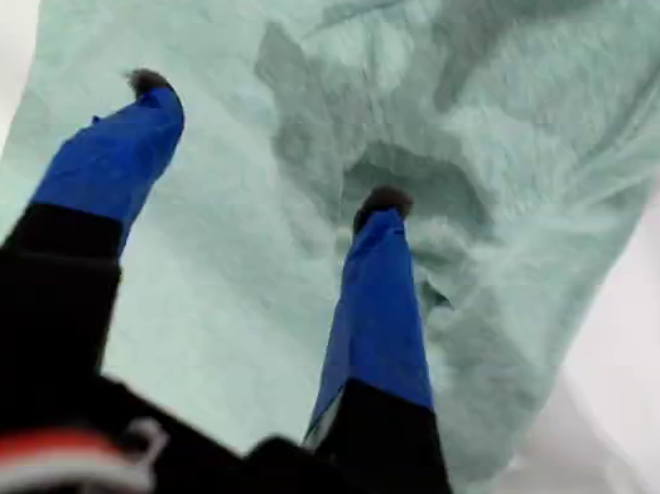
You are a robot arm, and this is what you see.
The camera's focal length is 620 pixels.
Q1. Pixel (304, 395) vs pixel (644, 349): is the first one nearer the camera?
(a) Yes
(b) No
A1. b

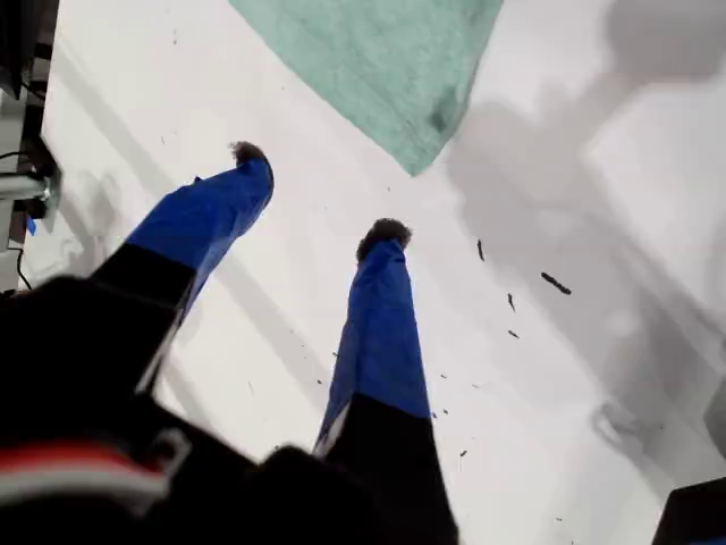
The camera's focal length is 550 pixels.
Q2. Pixel (96, 252) vs pixel (625, 511): is the first one nearer the camera?
(a) Yes
(b) No
A2. b

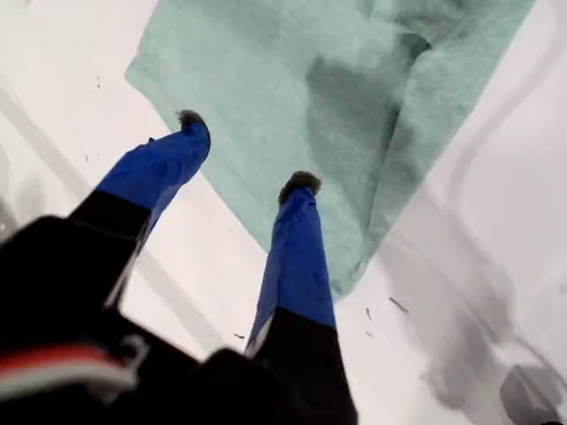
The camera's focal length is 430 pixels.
Q3. Pixel (402, 320) vs pixel (412, 22): is the first one nearer the camera?
(a) No
(b) Yes
A3. a

